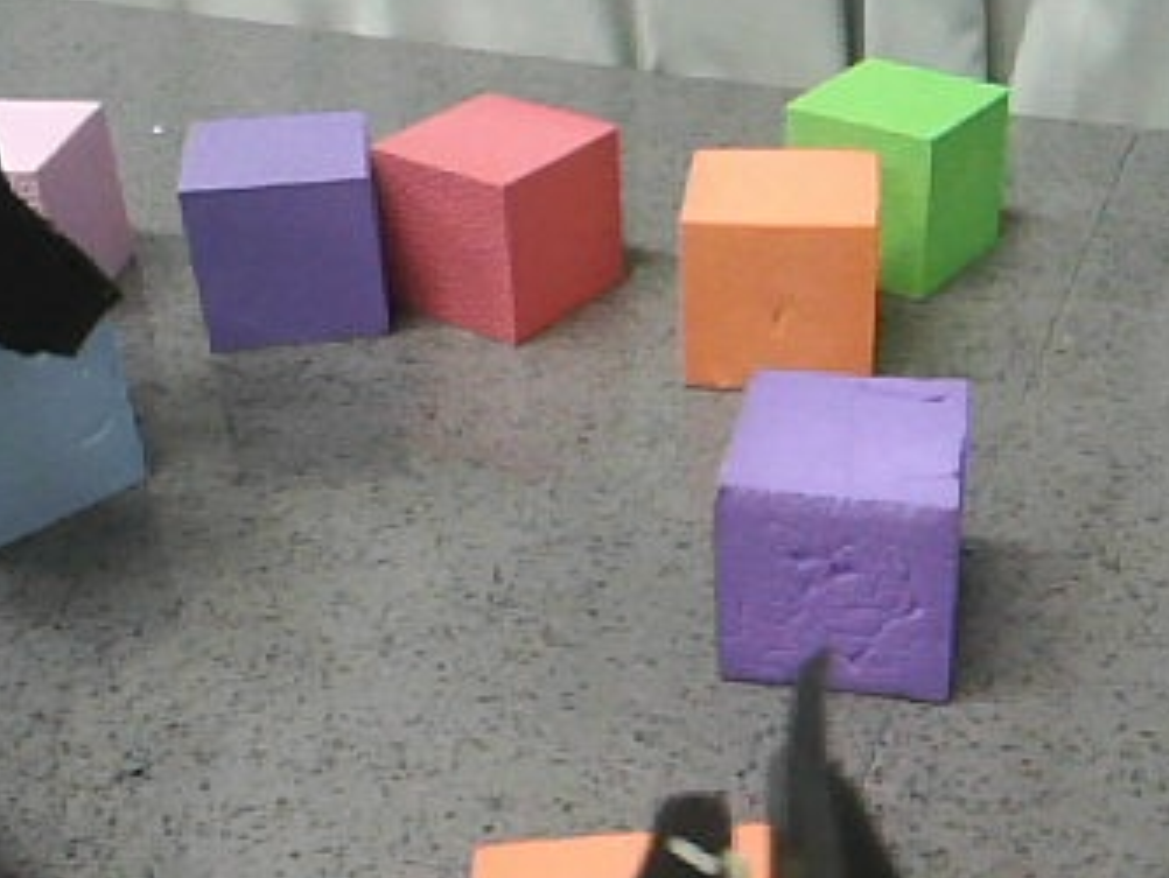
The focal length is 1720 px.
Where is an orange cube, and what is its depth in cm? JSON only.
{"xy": [778, 225], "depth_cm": 53.1}
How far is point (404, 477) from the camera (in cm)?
52.1
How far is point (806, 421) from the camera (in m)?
0.43
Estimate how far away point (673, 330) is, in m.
0.60
